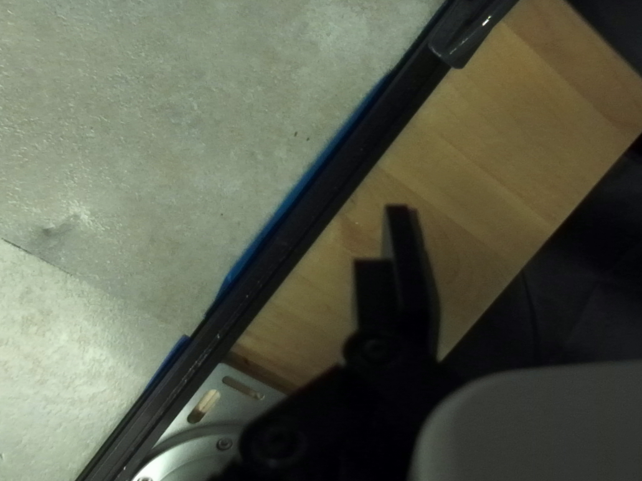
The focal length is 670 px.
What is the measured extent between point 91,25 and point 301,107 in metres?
0.114

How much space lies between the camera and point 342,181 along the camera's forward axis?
370mm

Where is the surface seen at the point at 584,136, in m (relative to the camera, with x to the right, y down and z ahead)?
(0.164, -0.065, 0.408)

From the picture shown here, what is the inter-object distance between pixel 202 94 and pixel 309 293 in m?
0.138

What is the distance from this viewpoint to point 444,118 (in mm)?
385

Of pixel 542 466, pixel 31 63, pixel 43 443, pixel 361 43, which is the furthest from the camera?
pixel 43 443

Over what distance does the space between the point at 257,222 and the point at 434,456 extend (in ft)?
1.041

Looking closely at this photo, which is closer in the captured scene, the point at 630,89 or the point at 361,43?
the point at 361,43

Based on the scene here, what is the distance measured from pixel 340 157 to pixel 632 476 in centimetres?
30.8

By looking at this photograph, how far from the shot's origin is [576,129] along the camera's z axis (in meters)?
0.405

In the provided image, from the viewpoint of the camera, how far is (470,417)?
0.255 feet

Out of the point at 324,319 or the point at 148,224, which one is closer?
the point at 148,224

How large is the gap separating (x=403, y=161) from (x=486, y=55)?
0.077 meters

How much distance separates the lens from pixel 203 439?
43.8 cm

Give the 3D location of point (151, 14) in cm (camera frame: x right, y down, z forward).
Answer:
(-8.5, -11.4, 33.0)

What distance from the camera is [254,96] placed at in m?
0.356

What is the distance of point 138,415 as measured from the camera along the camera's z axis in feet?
1.375

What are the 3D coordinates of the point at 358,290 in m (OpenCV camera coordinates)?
(0.007, 0.010, 0.131)

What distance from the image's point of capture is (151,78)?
34.3 cm

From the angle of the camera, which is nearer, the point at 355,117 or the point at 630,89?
the point at 355,117

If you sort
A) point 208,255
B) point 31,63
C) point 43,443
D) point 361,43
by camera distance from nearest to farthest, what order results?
point 31,63, point 361,43, point 208,255, point 43,443

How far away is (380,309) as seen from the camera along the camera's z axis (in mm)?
124

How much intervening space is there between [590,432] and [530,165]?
0.357m
